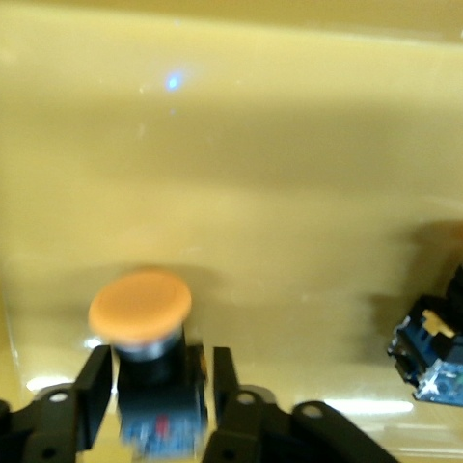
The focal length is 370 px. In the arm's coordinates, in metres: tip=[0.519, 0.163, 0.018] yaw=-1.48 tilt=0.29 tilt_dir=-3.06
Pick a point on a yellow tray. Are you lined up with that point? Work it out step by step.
Yellow tray: at (198, 164)
Where the gripper would land: (165, 368)
Error right in the picture: about 0.015 m
Error up in the picture: about 0.087 m
Picture right, in the arm's axes = (cos(yaw), sin(yaw)) = (cos(-1.48), sin(-1.48)) = (0.091, -0.996)
Picture up, in the arm's axes = (-sin(yaw), cos(yaw)) = (0.996, 0.091)
Move = error right * picture right + error up * picture up = 0.015 * (0.091, -0.996) + 0.087 * (0.996, 0.091) = (0.088, -0.007) m
New position = tip + move = (0.519, 0.163) + (0.088, -0.007) = (0.607, 0.156) m
Length of the move = sqrt(0.088^2 + (-0.007)^2) = 0.088 m
Lined up (within 0.02 m)? 0.088 >= 0.02, so no
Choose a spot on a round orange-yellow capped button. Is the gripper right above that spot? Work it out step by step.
Round orange-yellow capped button: at (141, 317)
Where the gripper would land: (165, 368)
Error right in the picture: about -0.006 m
Error up in the picture: about 0.042 m
Picture right, in the arm's axes = (cos(yaw), sin(yaw)) = (cos(-1.48), sin(-1.48)) = (0.091, -0.996)
Picture up, in the arm's axes = (-sin(yaw), cos(yaw)) = (0.996, 0.091)
Move = error right * picture right + error up * picture up = -0.006 * (0.091, -0.996) + 0.042 * (0.996, 0.091) = (0.041, 0.010) m
New position = tip + move = (0.519, 0.163) + (0.041, 0.010) = (0.560, 0.173) m
Length of the move = sqrt(0.041^2 + 0.010^2) = 0.042 m
Lined up (within 0.02 m)? 0.042 >= 0.02, so no
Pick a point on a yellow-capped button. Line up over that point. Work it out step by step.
Yellow-capped button: at (457, 334)
Where the gripper would land: (165, 368)
Error right in the picture: about 0.117 m
Error up in the picture: about 0.025 m
Picture right, in the arm's axes = (cos(yaw), sin(yaw)) = (cos(-1.48), sin(-1.48)) = (0.091, -0.996)
Picture up, in the arm's axes = (-sin(yaw), cos(yaw)) = (0.996, 0.091)
Move = error right * picture right + error up * picture up = 0.117 * (0.091, -0.996) + 0.025 * (0.996, 0.091) = (0.036, -0.114) m
New position = tip + move = (0.519, 0.163) + (0.036, -0.114) = (0.555, 0.049) m
Length of the move = sqrt(0.036^2 + (-0.114)^2) = 0.120 m
Lined up already (within 0.02 m)? 0.120 >= 0.02, so no
